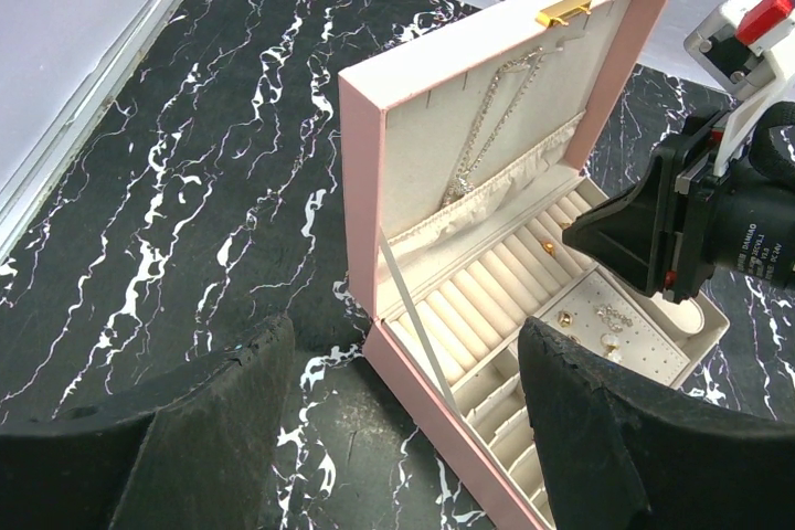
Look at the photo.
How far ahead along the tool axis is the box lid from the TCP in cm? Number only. 8.9
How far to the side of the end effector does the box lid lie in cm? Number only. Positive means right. +0.4
